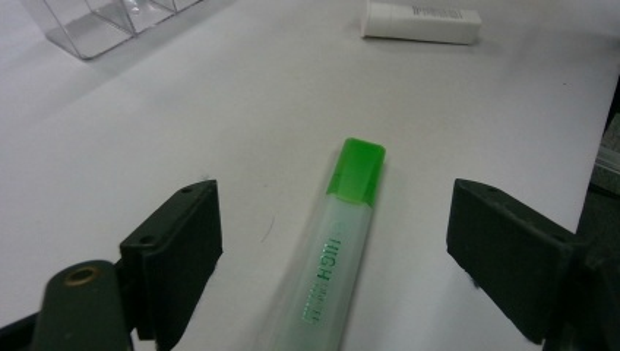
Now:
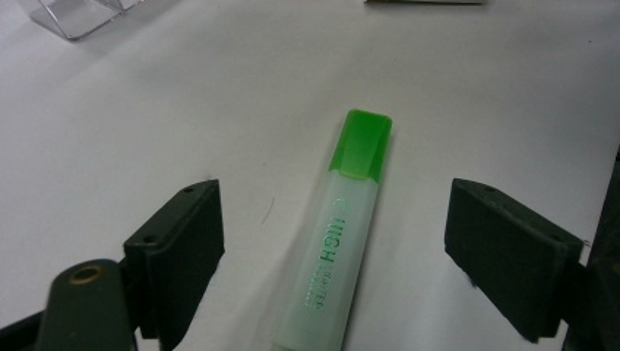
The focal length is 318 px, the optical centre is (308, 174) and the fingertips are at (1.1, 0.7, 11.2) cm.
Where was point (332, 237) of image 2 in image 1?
[328, 257]
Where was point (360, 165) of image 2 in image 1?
[355, 190]
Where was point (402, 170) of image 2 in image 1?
[394, 195]
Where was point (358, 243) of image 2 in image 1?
[353, 263]
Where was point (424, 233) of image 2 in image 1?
[414, 255]
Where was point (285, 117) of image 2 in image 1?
[286, 142]
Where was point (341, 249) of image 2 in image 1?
[337, 267]
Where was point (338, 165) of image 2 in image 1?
[335, 189]
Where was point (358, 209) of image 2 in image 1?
[353, 232]
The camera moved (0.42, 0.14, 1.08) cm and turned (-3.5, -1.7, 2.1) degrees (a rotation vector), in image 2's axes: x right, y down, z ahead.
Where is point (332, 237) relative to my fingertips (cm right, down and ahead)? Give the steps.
Match in image 1: (328, 257)
Lens distortion: small
Corrected for the turn = (328, 257) rotated by (3.5, 1.7, -2.1) degrees = (340, 236)
Parallax in x = 340 - 332 = 8 px, too small to triangulate
Depth ≈ 12.4 cm
Right of the camera = (x - centre x) · depth / focal length = (332 - 308) · 12.4 / 318 = 0.9 cm
Down from the camera = (y - centre y) · depth / focal length = (237 - 174) · 12.4 / 318 = 2.5 cm
From the fingertips = (right, down, depth) - fingertips = (0.9, 2.5, 12.4) - (1.1, 0.7, 11.2) = (-0.2, 1.8, 1.2) cm
Would the fingertips close on that exact spot? no
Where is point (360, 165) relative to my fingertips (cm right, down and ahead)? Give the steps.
Match in image 1: (355, 190)
Lens distortion: small
Corrected for the turn = (355, 190) rotated by (3.5, 1.7, -2.1) degrees = (365, 169)
Parallax in x = 365 - 360 = 5 px, too small to triangulate
Depth ≈ 14.1 cm
Right of the camera = (x - centre x) · depth / focal length = (360 - 308) · 14.1 / 318 = 2.3 cm
Down from the camera = (y - centre y) · depth / focal length = (165 - 174) · 14.1 / 318 = -0.4 cm
From the fingertips = (right, down, depth) - fingertips = (2.3, -0.4, 14.1) - (1.1, 0.7, 11.2) = (1.2, -1.1, 2.9) cm
Would the fingertips close on that exact spot? no
